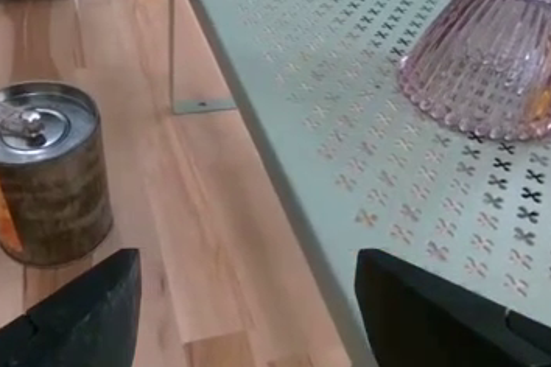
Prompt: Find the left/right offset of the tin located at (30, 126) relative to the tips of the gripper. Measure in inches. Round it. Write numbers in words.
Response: left four inches

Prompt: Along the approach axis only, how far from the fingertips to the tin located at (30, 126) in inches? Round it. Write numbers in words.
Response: seven inches

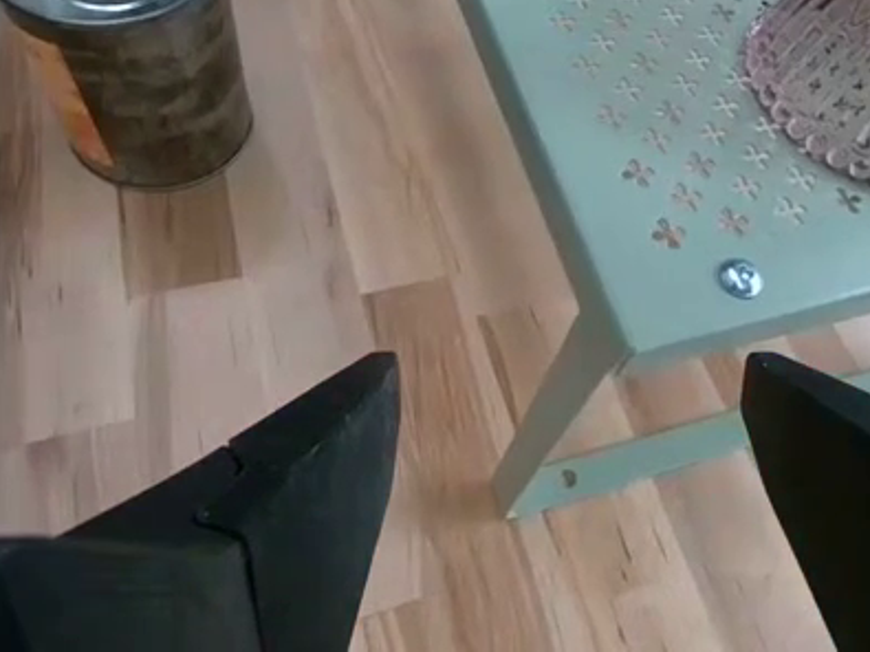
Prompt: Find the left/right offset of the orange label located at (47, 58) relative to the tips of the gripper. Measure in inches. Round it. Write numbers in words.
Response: left seven inches

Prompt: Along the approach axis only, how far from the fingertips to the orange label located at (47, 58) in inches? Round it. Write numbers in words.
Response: six inches

